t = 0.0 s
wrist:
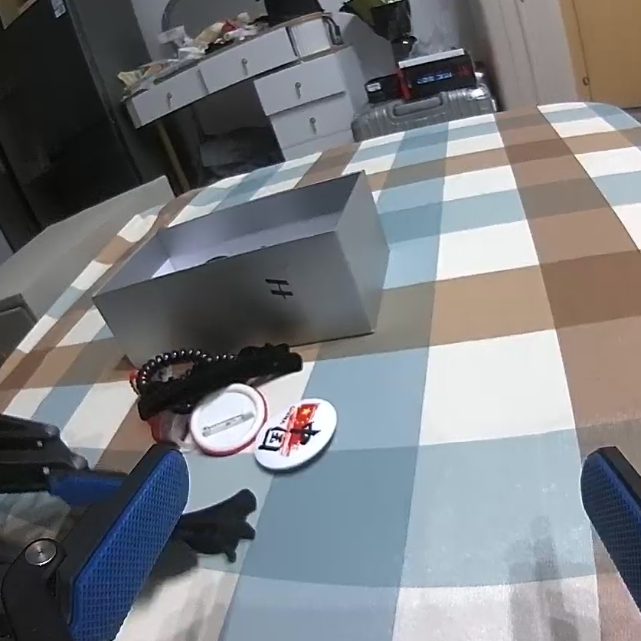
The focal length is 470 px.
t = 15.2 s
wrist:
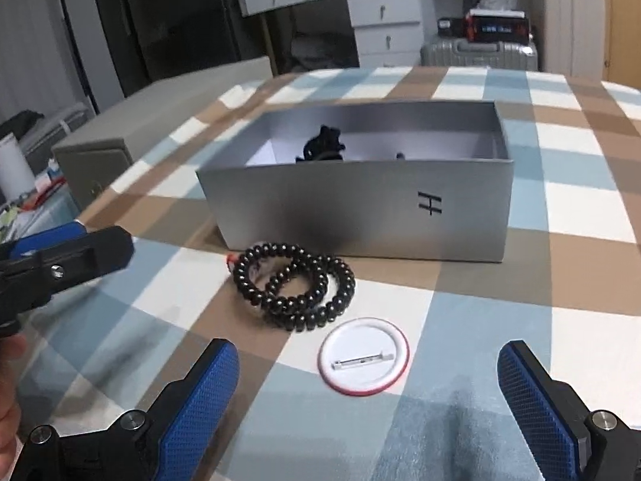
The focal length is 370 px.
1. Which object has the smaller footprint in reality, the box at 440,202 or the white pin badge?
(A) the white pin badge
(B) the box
(A)
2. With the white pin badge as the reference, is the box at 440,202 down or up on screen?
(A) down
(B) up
(B)
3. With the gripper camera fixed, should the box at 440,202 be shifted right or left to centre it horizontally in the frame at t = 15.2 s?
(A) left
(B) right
(A)
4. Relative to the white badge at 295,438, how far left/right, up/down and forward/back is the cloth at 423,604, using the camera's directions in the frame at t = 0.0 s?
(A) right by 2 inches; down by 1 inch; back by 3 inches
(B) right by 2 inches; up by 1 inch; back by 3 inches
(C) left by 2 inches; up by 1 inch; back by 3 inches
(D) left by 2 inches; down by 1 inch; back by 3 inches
(A)
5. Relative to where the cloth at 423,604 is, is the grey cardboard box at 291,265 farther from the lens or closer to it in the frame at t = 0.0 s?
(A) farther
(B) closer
(A)
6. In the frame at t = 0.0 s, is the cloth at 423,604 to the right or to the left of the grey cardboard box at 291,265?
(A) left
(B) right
(B)
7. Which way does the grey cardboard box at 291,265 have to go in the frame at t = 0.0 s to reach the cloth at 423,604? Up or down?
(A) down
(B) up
(A)
